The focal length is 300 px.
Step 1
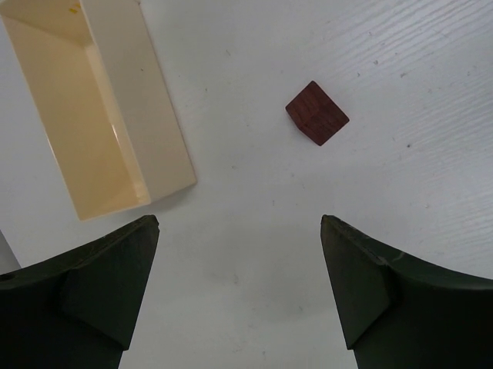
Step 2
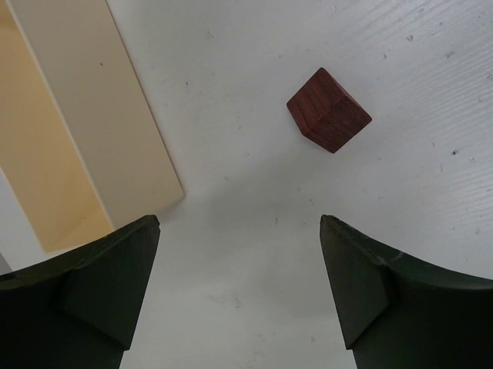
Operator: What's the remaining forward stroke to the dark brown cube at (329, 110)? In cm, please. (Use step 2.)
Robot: Looks like 4.7 cm.
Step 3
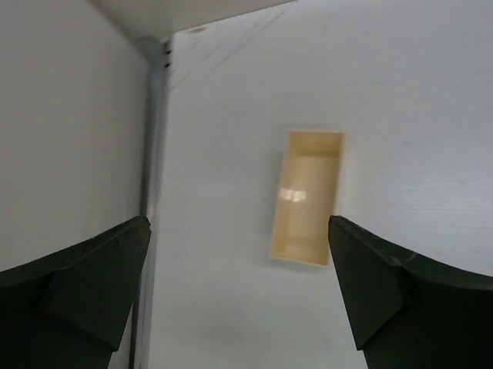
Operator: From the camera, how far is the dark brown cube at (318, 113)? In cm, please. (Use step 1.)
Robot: 21.2 cm.
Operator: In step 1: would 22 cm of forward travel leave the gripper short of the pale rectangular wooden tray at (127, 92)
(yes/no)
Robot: no
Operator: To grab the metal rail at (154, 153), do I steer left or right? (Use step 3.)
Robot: The answer is left.
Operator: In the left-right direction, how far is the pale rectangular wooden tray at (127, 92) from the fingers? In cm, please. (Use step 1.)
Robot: 7.9 cm left.
